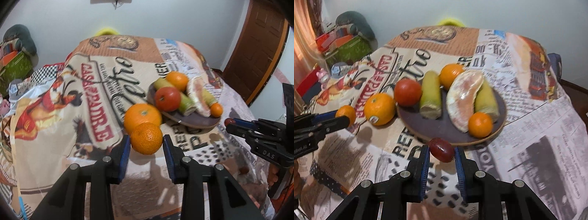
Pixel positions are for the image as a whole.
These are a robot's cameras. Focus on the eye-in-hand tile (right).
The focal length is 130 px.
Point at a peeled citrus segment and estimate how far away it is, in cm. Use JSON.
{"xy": [463, 101], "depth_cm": 19.9}
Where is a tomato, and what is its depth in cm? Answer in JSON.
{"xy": [408, 92], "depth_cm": 19.3}
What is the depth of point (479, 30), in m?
0.436
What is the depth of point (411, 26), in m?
1.065
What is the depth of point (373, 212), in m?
0.053
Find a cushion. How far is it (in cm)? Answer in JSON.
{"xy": [359, 21], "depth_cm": 90.1}
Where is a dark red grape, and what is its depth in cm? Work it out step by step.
Pixel: (441, 150)
Edges: (435, 157), (448, 141)
Size in pixels = sqrt((448 - 435)**2 + (157 - 141)**2) = 21 px
True size ~ 2.0 cm
Distance = focal length * true size / size in pixels = 130 * 2.0 / 21 = 12.4 cm
